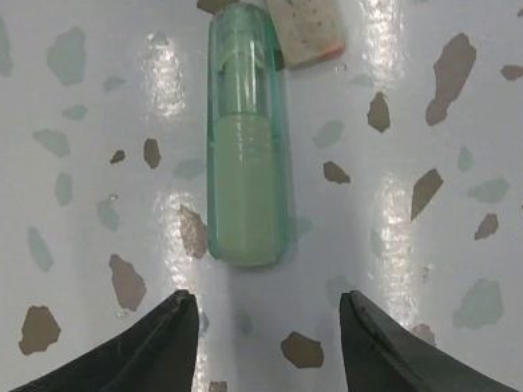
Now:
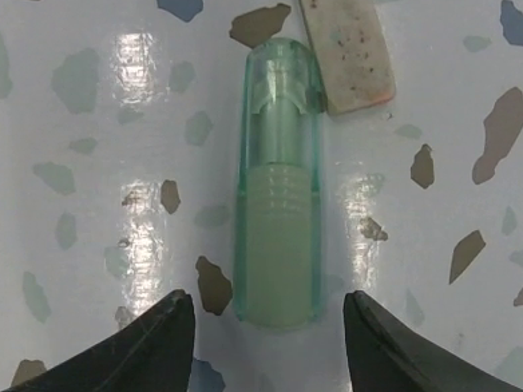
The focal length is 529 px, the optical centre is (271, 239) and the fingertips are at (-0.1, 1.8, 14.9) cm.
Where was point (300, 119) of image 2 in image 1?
[259, 73]
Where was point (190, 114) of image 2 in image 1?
[165, 78]
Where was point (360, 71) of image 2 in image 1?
[309, 25]
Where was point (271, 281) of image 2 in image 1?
[239, 220]
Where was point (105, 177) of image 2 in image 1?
[94, 139]
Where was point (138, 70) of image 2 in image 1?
[119, 42]
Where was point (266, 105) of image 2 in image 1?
[227, 62]
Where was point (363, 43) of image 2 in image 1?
[310, 0]
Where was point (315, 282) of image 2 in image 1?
[281, 223]
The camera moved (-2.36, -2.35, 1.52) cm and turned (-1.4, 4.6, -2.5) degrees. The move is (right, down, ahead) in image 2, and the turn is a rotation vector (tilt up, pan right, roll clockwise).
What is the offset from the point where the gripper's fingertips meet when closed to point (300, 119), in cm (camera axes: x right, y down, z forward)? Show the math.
Same point in image 1: (259, 73)
Lens distortion: small
Without the rotation = (259, 73) rotated by (1.4, -4.6, 2.5) degrees = (224, 57)
Parallax in x = 224 - 300 = -76 px
Pixels from centre = 224 - 271 = -47 px
Depth = (focal length * move right - pixels from centre * move ahead) / parallax = (529 * (-2.36) - (-47) * 1.52) / (-76) = (-1248.44 - (-71.44)) / (-76) = -1177 / (-76) = 15.5 cm
Right of the camera = (x - centre x) * depth / focal length = (300 - 271) * 15.5 / 529 = 0.8 cm
Down from the camera = (y - centre y) * depth / focal length = (119 - 239) * 15.5 / 529 = -3.5 cm
From the fingertips = (right, down, depth) - fingertips = (0.8, -3.5, 15.5) - (-0.1, 1.8, 14.9) = (0.9, -5.3, 0.6) cm
Is that point where the fingertips would close? no
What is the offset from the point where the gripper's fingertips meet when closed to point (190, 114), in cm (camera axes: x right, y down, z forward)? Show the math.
Same point in image 1: (165, 78)
Lens distortion: small
Without the rotation = (165, 78) rotated by (1.4, -4.6, 2.5) degrees = (127, 55)
Parallax in x = 127 - 190 = -63 px
Pixels from centre = 127 - 271 = -144 px
Depth = (focal length * move right - pixels from centre * move ahead) / parallax = (529 * (-2.36) - (-144) * 1.52) / (-63) = (-1248.44 - (-218.88)) / (-63) = -1029.56 / (-63) = 16.3 cm
Right of the camera = (x - centre x) * depth / focal length = (190 - 271) * 16.3 / 529 = -2.5 cm
Down from the camera = (y - centre y) * depth / focal length = (114 - 239) * 16.3 / 529 = -3.9 cm
From the fingertips = (right, down, depth) - fingertips = (-2.5, -3.9, 16.3) - (-0.1, 1.8, 14.9) = (-2.4, -5.7, 1.4) cm
Is that point where the fingertips would close? no
